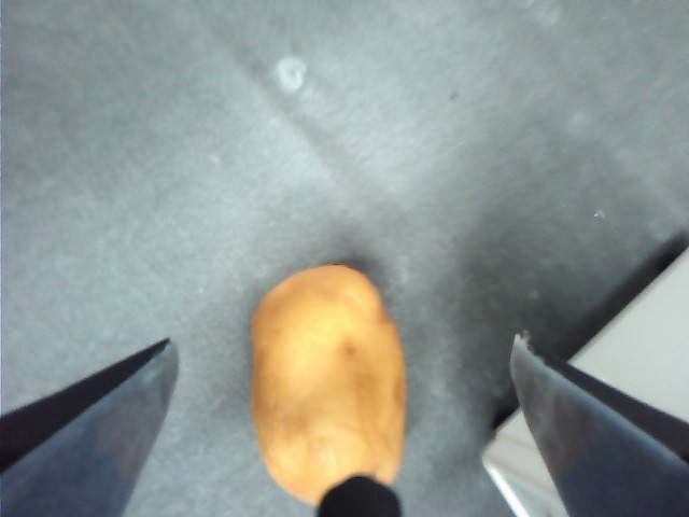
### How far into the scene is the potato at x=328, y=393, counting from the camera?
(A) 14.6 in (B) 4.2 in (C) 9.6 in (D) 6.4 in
D

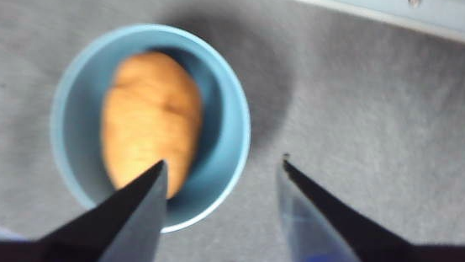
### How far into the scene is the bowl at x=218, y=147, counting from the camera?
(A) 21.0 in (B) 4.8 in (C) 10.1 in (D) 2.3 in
C

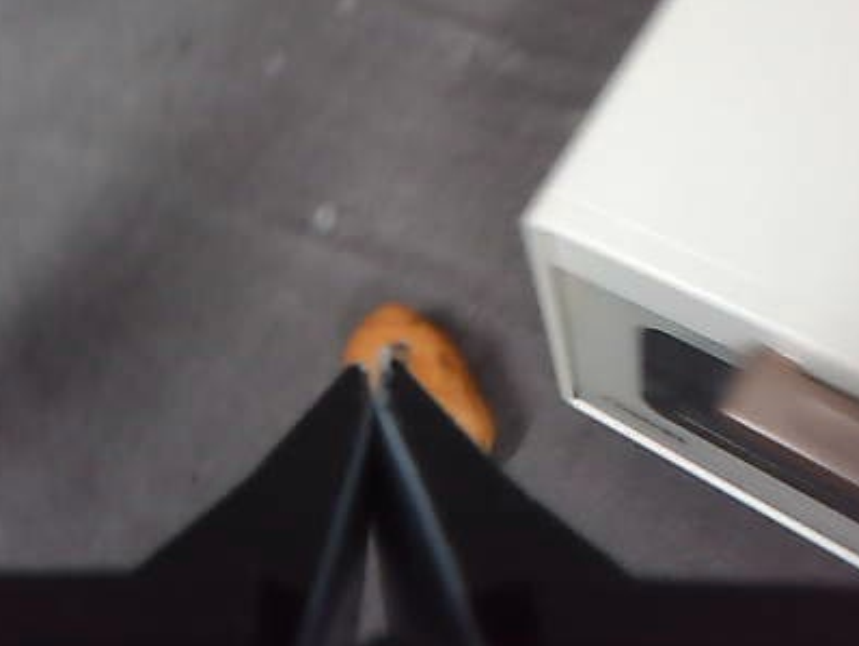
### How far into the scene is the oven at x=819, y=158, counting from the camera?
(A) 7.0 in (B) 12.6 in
B

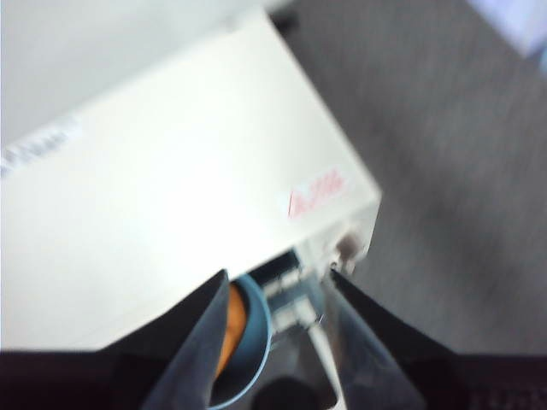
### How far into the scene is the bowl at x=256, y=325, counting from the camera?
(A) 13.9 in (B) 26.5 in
A

